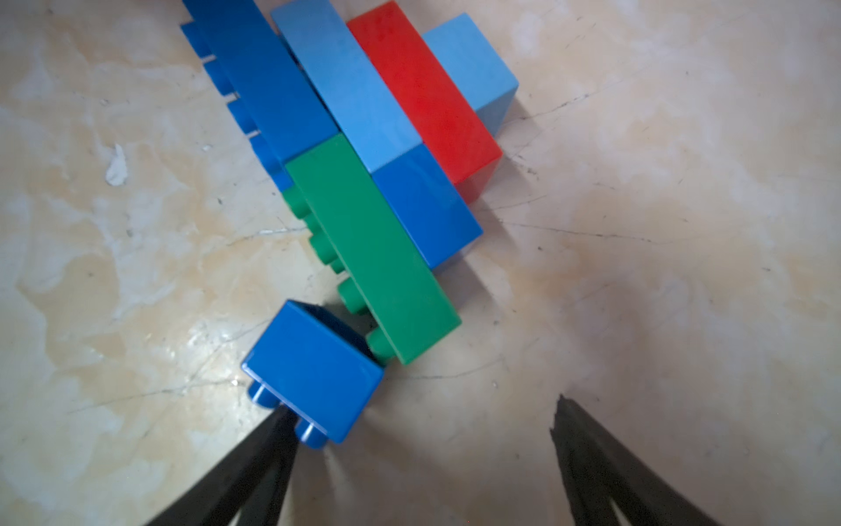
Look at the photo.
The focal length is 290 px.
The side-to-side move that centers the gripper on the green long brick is 0.7 inches left.
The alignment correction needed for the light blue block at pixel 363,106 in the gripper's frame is 0.8 inches left and 3.4 inches up.
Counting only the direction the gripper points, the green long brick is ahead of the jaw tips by 0.6 inches.
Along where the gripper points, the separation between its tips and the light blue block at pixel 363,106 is 1.6 inches.
